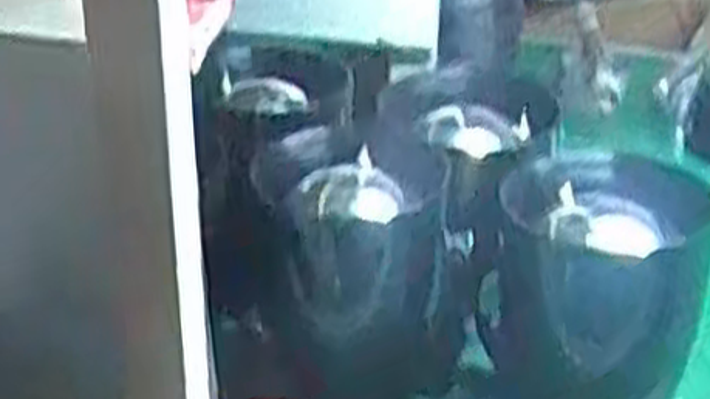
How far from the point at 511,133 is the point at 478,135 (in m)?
0.03

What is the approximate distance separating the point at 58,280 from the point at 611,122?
0.67 m

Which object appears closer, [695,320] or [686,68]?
[695,320]

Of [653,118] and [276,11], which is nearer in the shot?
[276,11]

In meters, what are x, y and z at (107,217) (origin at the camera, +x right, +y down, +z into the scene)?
(-0.188, 0.013, 0.910)

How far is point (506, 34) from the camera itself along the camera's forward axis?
4.596 ft

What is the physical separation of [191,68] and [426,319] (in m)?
0.36

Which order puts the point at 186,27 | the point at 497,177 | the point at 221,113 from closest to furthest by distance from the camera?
1. the point at 186,27
2. the point at 497,177
3. the point at 221,113

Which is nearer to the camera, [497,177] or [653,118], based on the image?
[497,177]

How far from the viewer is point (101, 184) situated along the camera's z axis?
0.87 meters

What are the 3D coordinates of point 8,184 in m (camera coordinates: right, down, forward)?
(-0.246, -0.011, 0.846)

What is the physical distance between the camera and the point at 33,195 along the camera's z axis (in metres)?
0.87

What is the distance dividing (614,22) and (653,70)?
740mm

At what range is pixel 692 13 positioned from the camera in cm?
217.8

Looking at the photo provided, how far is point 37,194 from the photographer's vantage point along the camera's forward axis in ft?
2.84

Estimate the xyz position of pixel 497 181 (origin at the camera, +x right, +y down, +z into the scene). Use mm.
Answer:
(100, -12, 865)

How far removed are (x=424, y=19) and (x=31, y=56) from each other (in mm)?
772

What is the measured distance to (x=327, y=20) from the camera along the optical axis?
1264 millimetres

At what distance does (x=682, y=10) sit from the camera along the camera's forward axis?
7.099 ft

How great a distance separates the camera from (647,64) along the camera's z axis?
1.39m

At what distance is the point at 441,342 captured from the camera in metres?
0.93

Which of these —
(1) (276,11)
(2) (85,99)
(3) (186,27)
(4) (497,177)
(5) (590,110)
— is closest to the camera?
(3) (186,27)
